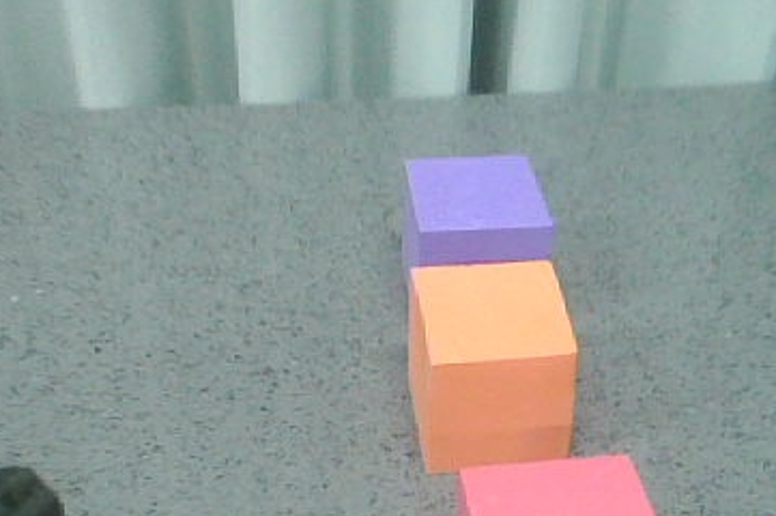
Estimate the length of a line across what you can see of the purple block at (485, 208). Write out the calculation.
True size ≈ 6.3 cm
Opposite edges: (408, 213), (545, 205)
Apparent size = sqrt((545 - 408)^2 + (213 - 205)^2) = 137 px
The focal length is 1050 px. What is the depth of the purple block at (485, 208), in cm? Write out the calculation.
Distance = focal length * true size / apparent size = 1050 * 6.3 / 137 = 48.3 cm
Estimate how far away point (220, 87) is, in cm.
69.3
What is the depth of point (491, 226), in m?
0.465
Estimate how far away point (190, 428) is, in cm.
44.5
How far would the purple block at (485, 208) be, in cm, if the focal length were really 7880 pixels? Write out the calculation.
Distance = focal length * true size / apparent size = 7880 * 6.3 / 137 = 362.4 cm
